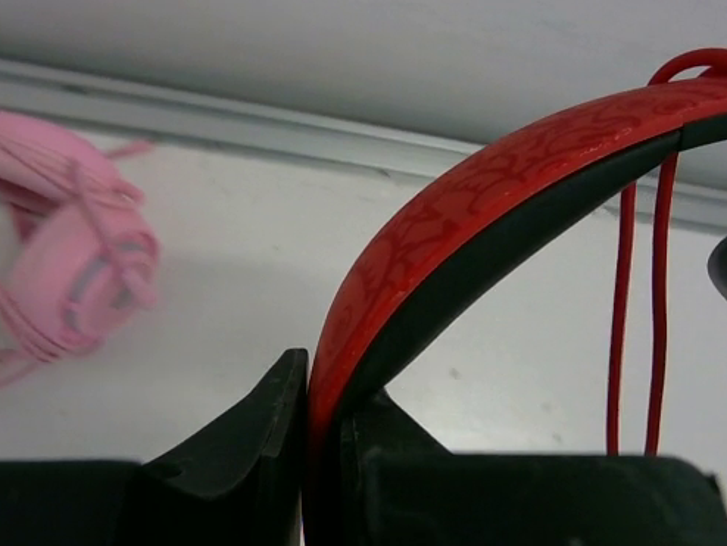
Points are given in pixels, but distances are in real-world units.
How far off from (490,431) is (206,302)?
0.256m

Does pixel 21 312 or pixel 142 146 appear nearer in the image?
pixel 21 312

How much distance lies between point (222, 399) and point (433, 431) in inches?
6.73

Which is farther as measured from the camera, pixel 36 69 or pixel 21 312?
pixel 36 69

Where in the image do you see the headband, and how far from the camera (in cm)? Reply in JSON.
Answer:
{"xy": [489, 189], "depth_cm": 9.7}

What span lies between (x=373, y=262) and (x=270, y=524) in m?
0.049

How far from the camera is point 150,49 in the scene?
1.522 feet

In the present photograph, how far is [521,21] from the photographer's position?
418 millimetres

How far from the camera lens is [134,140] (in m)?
0.454

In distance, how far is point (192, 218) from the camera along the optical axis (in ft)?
1.489

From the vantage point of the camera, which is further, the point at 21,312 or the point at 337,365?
the point at 21,312

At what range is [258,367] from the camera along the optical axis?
17.38 inches

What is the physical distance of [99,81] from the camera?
472mm

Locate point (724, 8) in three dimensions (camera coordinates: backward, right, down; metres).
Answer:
(-0.397, 0.242, -0.177)

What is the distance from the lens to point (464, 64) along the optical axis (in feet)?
1.534

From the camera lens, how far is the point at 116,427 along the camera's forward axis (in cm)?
40.6

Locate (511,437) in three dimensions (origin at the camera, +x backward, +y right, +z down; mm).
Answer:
(-482, 125, 139)

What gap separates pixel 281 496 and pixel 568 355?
1.548 feet
